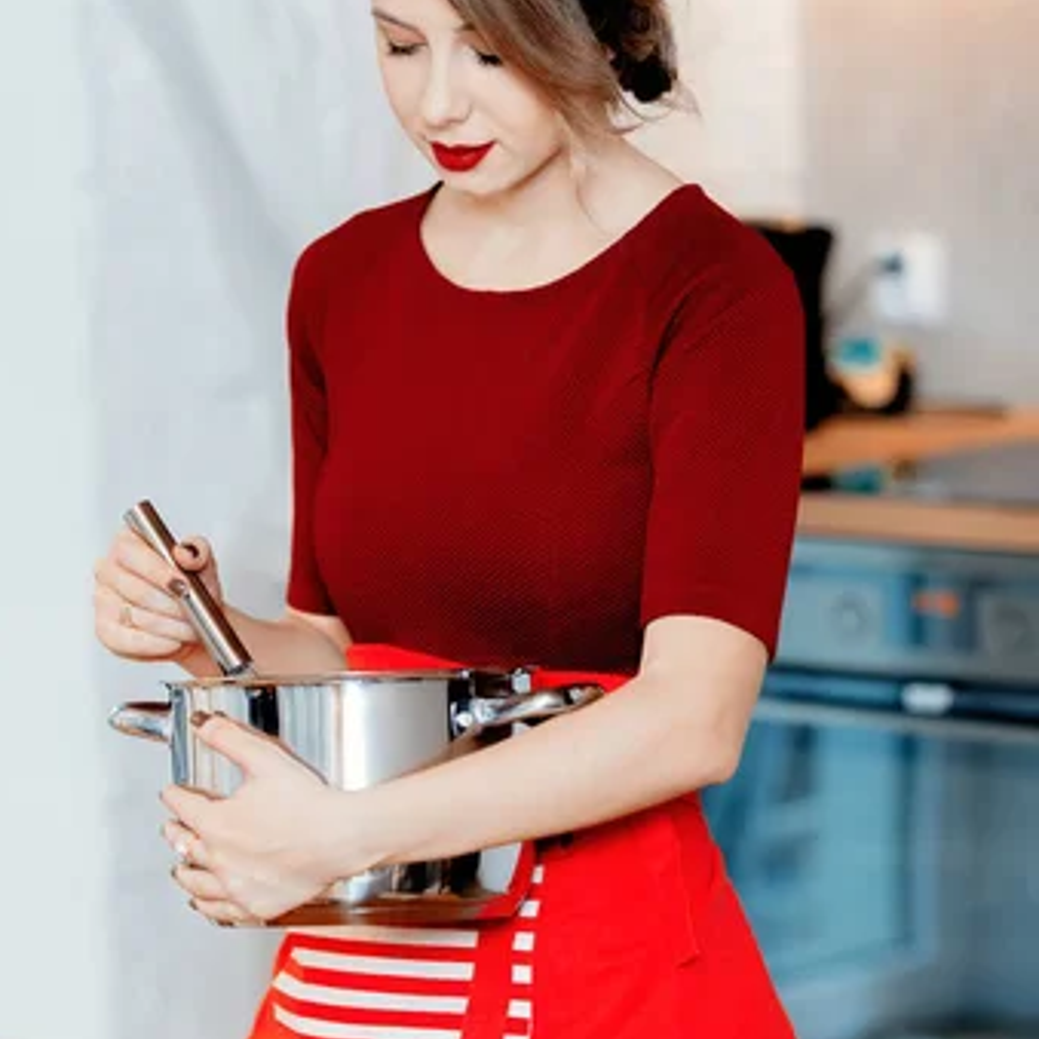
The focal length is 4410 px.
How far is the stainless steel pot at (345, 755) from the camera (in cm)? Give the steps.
Edge pixels: (115, 709), (575, 709)
True span ≈ 27.9 cm
Span in pixels = 575 − 115 = 460 px
Distance from the camera = focal length × true span / span in pixels = 4410 × 27.9 / 460 = 267.5 cm
